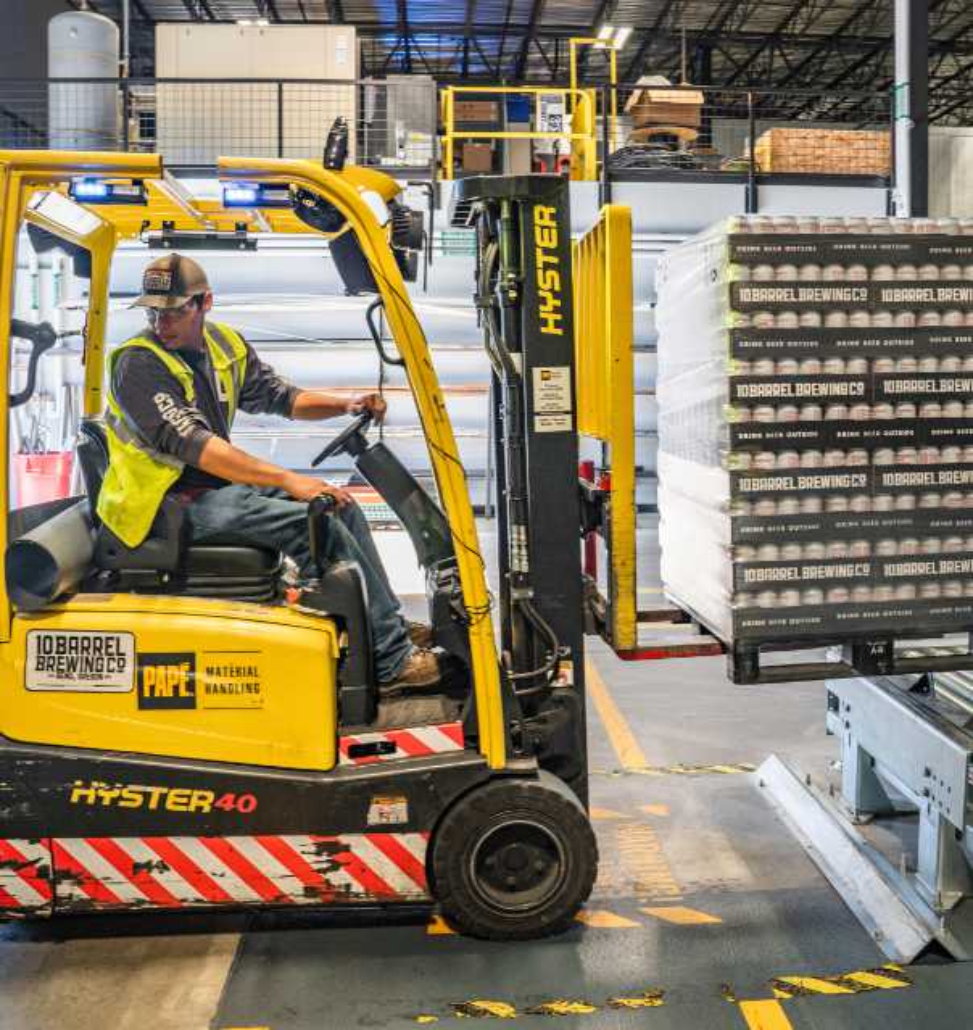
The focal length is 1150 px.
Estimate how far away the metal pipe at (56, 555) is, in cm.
357.0
